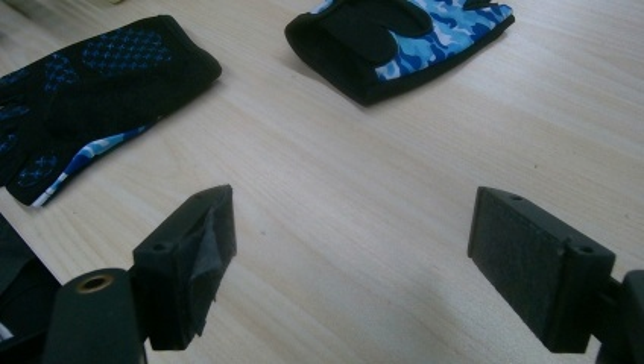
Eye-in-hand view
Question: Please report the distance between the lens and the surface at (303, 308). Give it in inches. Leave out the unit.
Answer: 4.9

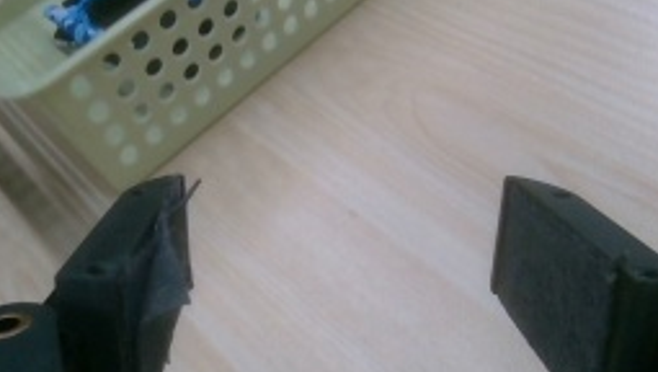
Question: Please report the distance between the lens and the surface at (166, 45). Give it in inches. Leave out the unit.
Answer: 9.1

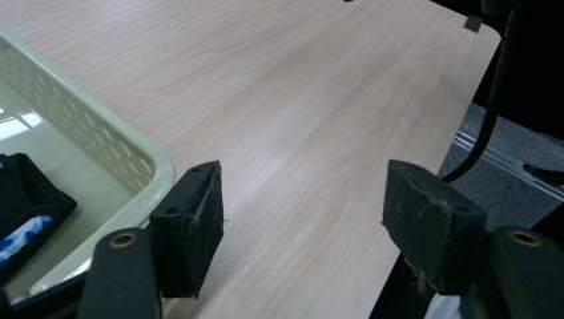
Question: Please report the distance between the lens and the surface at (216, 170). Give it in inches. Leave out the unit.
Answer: 3.7

